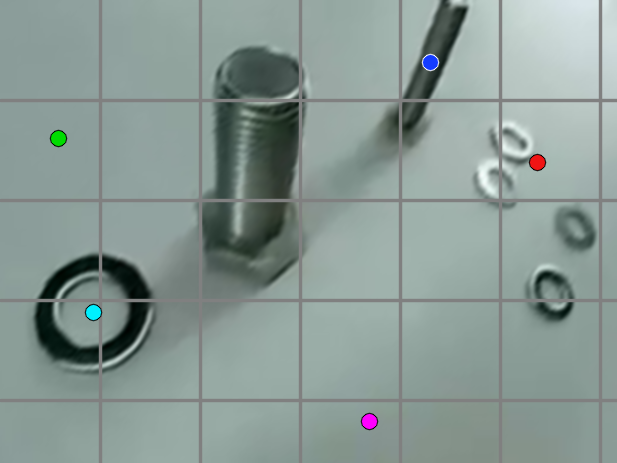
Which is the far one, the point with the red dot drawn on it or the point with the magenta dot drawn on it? The point with the red dot drawn on it, it's more distant.
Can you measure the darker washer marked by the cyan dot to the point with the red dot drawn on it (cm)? Approximately 18.2 centimeters.
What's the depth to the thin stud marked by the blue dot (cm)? It's 15.7 centimeters away.
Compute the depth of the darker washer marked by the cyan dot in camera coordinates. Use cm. Maybe 14.0 centimeters.
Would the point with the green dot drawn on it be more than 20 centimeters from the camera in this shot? Nope.
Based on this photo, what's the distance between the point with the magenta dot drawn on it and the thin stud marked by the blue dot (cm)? roughly 11.4 centimeters
